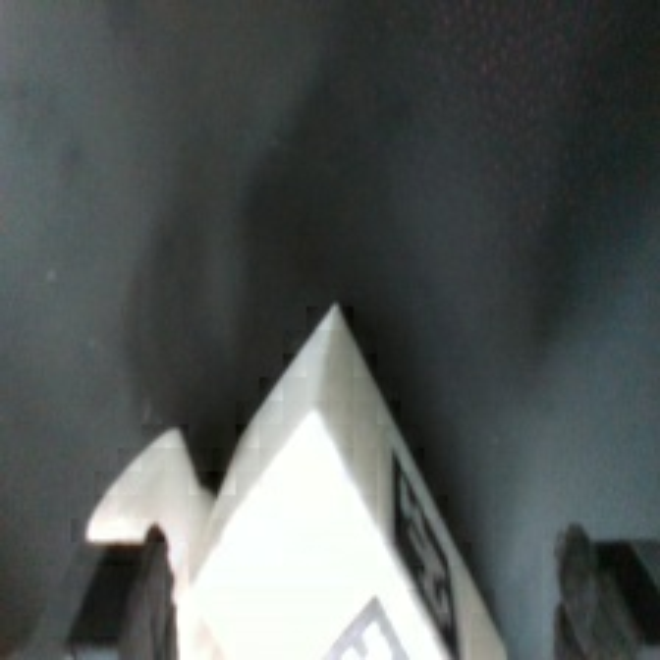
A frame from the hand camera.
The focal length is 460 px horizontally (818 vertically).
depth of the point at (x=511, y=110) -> Roughly 91 millimetres.
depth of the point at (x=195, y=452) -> Roughly 112 millimetres.
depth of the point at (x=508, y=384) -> Roughly 101 millimetres.
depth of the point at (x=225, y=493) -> Roughly 91 millimetres.
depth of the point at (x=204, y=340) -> Roughly 107 millimetres.
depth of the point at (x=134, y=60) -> Roughly 97 millimetres.
